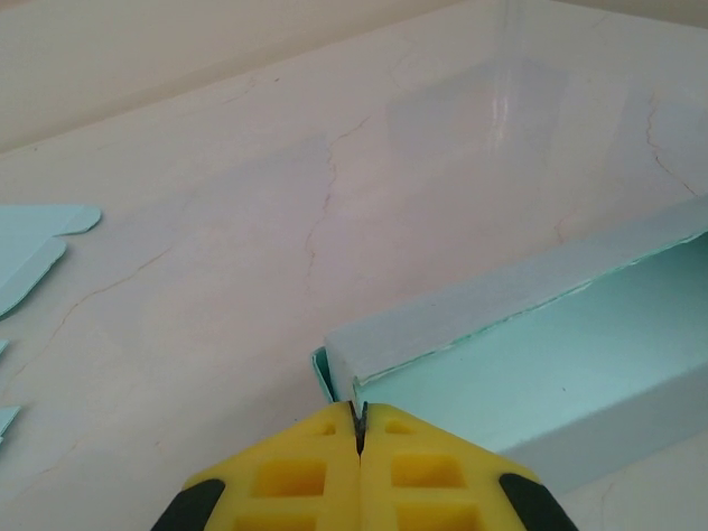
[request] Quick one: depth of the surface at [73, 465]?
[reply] Roughly 0.207 m from the viewpoint.
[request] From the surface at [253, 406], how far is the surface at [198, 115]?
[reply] The distance is about 0.364 m.
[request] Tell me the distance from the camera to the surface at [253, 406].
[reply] That's 0.220 m.
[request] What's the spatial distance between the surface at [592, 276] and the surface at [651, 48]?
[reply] They're about 0.522 m apart.
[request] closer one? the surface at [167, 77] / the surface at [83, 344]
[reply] The surface at [83, 344], by the look of it.
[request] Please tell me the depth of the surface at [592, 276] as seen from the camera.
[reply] Somewhere near 0.110 m.
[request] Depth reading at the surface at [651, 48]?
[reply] Approximately 0.484 m.
